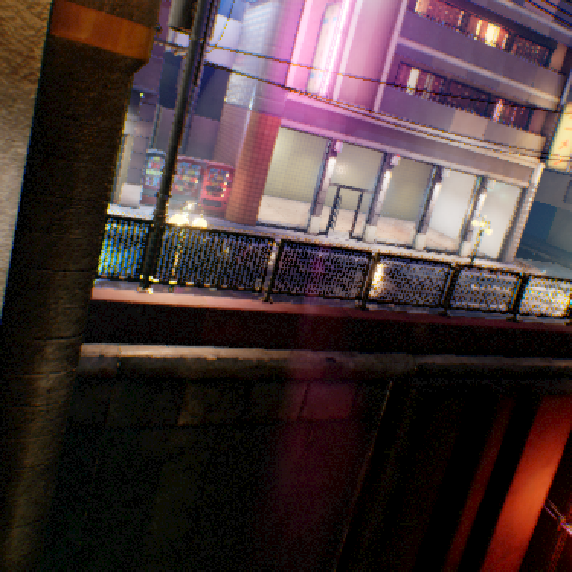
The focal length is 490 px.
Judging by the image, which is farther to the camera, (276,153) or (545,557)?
(276,153)

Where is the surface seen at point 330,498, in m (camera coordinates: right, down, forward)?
(1.04, 4.56, 11.68)

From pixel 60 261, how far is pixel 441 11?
21.6m

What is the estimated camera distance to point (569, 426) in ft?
41.2

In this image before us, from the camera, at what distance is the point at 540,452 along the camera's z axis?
12.5m

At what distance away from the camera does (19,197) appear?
4.66 meters

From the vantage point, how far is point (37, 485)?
6421 mm

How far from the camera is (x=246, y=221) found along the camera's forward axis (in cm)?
1974

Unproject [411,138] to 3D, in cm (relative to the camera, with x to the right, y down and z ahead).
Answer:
(563, -667, 2073)

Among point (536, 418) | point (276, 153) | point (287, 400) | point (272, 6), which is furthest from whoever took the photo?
point (276, 153)

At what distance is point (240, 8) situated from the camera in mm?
21820

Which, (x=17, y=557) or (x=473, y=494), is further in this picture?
(x=473, y=494)

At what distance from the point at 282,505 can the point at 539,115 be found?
2264 centimetres

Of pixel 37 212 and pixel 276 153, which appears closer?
pixel 37 212

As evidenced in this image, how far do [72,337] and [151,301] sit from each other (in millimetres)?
2841

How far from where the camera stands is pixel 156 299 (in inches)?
345

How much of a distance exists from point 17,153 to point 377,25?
57.9 feet

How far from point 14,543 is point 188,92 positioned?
653 cm

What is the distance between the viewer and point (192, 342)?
917 cm

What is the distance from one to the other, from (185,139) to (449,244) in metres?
15.4

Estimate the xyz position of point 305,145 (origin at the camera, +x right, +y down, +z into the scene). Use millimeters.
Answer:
(1170, -8129, 27041)

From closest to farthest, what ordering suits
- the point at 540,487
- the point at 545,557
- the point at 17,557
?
the point at 17,557
the point at 540,487
the point at 545,557

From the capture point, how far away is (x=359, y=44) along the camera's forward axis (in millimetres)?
18243
